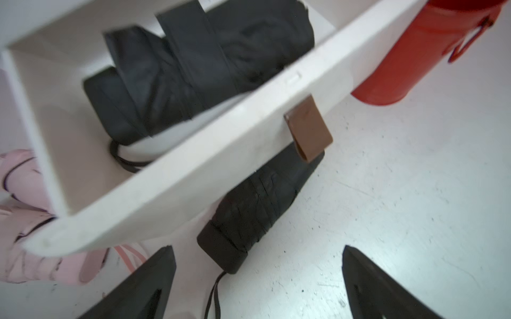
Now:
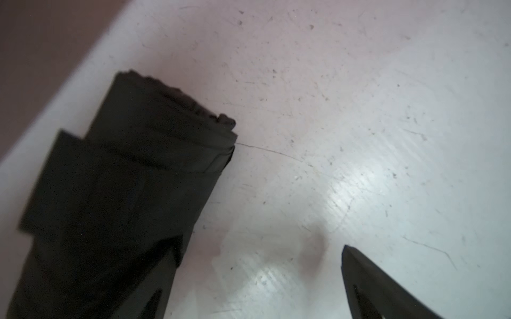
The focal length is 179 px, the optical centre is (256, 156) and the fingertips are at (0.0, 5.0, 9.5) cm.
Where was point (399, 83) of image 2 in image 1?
[430, 171]
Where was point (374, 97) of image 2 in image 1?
[417, 175]
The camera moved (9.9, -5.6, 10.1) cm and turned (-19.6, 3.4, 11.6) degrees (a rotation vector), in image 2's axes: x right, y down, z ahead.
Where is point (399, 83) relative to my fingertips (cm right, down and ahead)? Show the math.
Same point in image 1: (430, 171)
Lens distortion: small
Corrected for the turn = (430, 171) rotated by (19.6, -3.4, -11.6) degrees = (414, 75)
Disparity in x = 414 - 399 = 15 px
Pixels from centre = 414 - 256 = 158 px
Depth = (focal length × move right - pixels from centre × move ahead) / disparity = (179 × 9.9 - 158 × 10.1) / 15 = (1772.1 - 1595.8) / 15 = 176.3 / 15 = 11.8 cm
Right of the camera ≈ 9.4 cm
Down from the camera ≈ -4.5 cm
Offset = (right, down, depth) - fingertips = (9.4, -4.5, 11.8) - (0.0, 5.0, 9.5) = (9.4, -9.5, 2.3) cm
Would the fingertips close on that exact spot? no
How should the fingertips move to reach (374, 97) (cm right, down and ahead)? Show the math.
Same point in image 1: (417, 175)
Lens distortion: small
Corrected for the turn = (417, 175) rotated by (19.6, -3.4, -11.6) degrees = (401, 81)
Disparity in x = 401 - 374 = 27 px
Pixels from centre = 401 - 256 = 145 px
Depth = (focal length × move right - pixels from centre × move ahead) / disparity = (179 × 9.9 - 145 × 10.1) / 27 = (1772.1 - 1464.5) / 27 = 307.6 / 27 = 11.4 cm
Right of the camera ≈ 7.5 cm
Down from the camera ≈ -3.6 cm
Offset = (right, down, depth) - fingertips = (7.5, -3.6, 11.4) - (0.0, 5.0, 9.5) = (7.5, -8.6, 1.9) cm
Would the fingertips close on that exact spot? no
